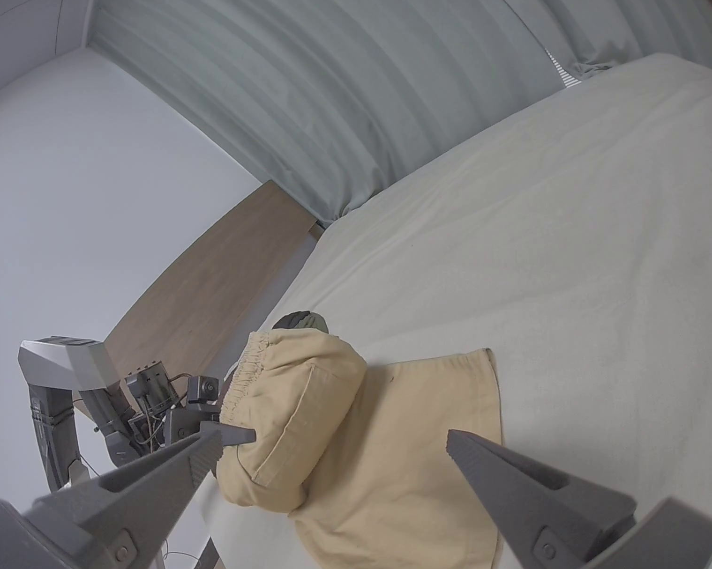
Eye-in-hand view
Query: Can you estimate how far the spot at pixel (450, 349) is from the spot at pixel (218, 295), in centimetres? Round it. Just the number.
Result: 100
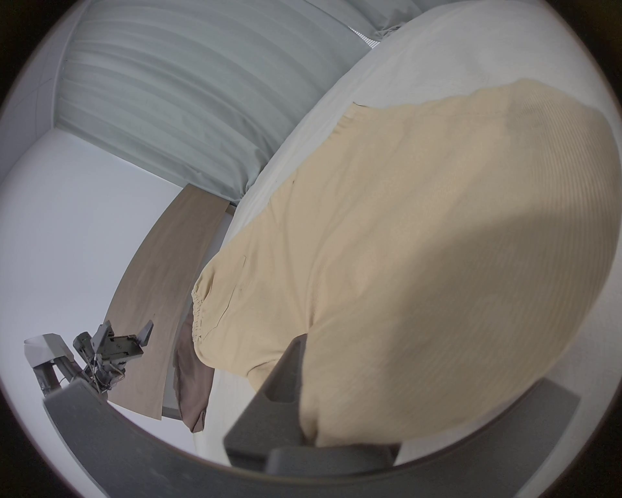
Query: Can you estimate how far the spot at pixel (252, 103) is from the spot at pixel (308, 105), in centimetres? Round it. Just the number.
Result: 33
